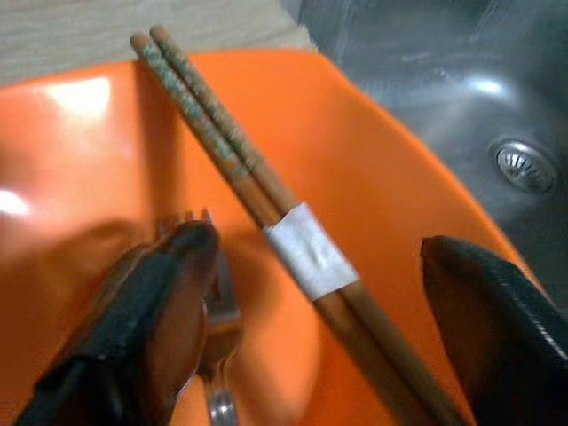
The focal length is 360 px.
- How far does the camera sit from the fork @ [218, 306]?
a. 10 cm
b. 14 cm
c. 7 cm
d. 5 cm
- b.
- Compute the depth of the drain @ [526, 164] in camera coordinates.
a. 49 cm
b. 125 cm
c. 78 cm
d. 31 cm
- a.
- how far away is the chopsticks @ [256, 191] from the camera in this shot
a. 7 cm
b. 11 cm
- b.
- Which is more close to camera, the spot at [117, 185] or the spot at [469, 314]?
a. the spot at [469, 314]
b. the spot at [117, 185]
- a.
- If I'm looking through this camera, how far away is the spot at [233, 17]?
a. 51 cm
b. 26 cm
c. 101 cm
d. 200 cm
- b.
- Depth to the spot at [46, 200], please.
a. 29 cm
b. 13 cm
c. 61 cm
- b.
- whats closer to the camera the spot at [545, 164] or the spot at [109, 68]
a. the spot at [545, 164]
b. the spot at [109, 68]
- b.
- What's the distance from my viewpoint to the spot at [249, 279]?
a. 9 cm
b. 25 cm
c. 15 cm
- c.
